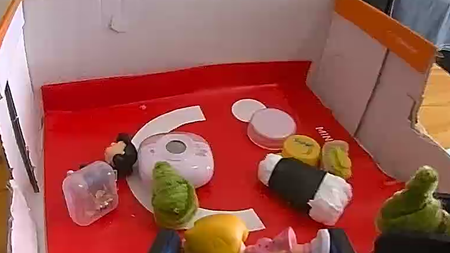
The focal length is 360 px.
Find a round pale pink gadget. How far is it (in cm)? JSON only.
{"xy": [271, 126], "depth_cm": 29.4}
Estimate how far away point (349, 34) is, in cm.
31.2
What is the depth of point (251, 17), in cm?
30.3
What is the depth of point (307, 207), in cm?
23.3
